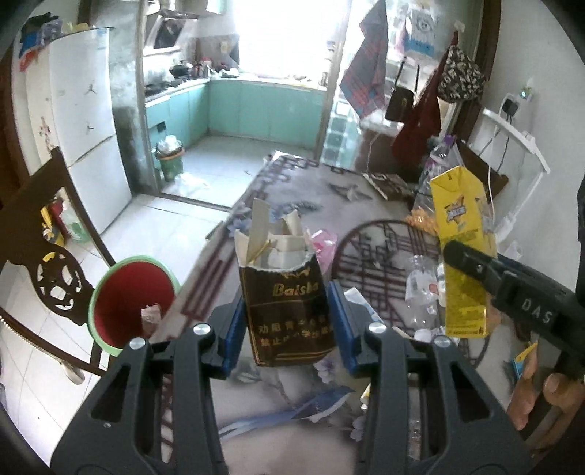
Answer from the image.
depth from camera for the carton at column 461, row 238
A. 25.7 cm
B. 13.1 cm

B

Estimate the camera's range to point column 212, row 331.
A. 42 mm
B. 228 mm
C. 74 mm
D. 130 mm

C

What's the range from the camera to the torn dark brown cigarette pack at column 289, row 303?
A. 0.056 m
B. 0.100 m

B

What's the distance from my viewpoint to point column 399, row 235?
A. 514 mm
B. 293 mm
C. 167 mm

A

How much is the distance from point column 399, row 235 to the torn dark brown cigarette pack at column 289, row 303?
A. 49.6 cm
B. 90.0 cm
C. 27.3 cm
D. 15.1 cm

A

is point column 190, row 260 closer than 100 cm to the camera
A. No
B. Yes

A

